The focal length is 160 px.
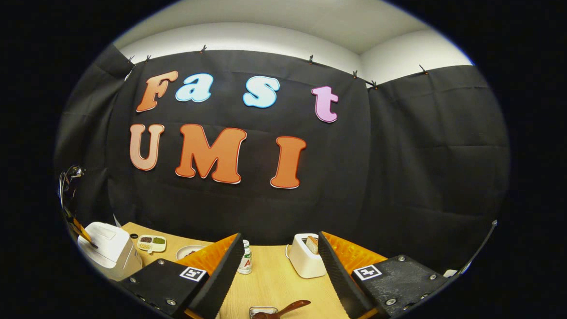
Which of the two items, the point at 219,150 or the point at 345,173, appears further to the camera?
the point at 345,173

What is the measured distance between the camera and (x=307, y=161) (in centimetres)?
86.4

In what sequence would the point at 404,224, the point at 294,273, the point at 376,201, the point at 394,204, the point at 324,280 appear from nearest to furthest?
the point at 324,280
the point at 294,273
the point at 404,224
the point at 394,204
the point at 376,201

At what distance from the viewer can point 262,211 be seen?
2.649 feet

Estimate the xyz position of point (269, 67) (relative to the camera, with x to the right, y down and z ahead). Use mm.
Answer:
(-84, -658, 816)

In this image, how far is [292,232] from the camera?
0.84 m

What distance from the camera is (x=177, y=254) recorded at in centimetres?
44.3

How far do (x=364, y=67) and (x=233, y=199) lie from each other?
74.63 inches

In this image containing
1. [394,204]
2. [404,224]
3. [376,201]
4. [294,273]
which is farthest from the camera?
[376,201]

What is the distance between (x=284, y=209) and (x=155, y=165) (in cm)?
82.2

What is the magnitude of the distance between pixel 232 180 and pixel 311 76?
876mm

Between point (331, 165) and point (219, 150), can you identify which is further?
point (331, 165)

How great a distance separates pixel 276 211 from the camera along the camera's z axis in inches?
32.48

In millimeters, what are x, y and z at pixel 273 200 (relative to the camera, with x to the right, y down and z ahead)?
(-52, 255, 822)

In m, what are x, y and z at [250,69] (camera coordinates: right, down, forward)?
(-0.200, -0.630, 0.790)

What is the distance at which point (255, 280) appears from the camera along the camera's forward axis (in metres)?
0.42

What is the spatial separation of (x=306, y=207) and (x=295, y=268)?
420mm

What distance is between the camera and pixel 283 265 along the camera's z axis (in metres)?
0.55

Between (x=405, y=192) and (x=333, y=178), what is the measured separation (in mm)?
448

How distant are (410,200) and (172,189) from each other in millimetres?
1305

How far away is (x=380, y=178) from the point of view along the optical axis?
0.81 metres

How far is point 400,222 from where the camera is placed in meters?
0.59

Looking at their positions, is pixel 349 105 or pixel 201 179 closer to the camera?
pixel 201 179
